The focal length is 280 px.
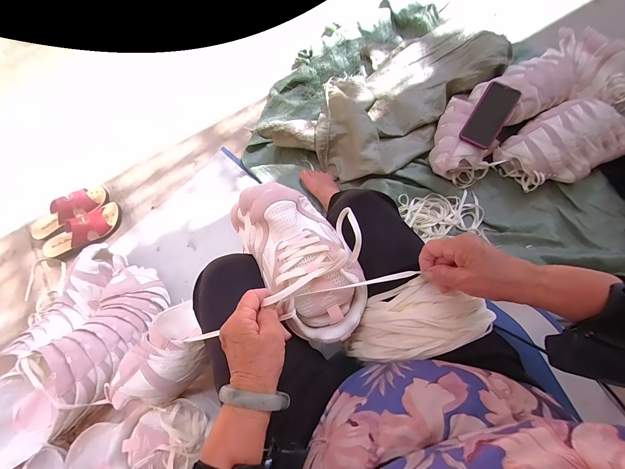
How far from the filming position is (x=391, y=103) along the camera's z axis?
0.865 m

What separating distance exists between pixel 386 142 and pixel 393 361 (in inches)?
26.90

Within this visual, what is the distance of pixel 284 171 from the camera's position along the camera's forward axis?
0.857m

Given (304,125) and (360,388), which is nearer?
(360,388)

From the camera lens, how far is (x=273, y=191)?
39.7 cm

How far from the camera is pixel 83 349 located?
0.536 m

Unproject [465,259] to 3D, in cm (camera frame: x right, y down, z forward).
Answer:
(15.9, 2.7, 29.5)

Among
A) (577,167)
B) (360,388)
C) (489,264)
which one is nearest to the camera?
(489,264)

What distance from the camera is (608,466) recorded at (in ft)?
0.522

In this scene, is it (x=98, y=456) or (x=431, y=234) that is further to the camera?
(x=431, y=234)

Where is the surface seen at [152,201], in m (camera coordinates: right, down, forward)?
(-0.491, -0.101, 0.868)

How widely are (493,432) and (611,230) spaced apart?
0.883 metres

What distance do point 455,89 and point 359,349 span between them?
80.4 centimetres

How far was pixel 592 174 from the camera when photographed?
801 mm

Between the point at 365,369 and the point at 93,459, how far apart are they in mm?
533

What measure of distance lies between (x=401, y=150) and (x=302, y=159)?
303 mm

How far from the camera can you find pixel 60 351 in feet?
1.706

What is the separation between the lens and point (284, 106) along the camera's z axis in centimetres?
92.6

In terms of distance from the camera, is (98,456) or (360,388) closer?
(360,388)

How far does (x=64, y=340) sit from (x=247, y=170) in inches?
23.35

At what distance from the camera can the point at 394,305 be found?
353 millimetres

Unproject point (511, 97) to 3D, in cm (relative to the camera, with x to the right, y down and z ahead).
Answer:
(48.6, -33.5, 69.0)

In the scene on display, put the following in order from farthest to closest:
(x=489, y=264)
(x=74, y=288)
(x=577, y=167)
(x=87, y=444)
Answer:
(x=577, y=167), (x=74, y=288), (x=87, y=444), (x=489, y=264)
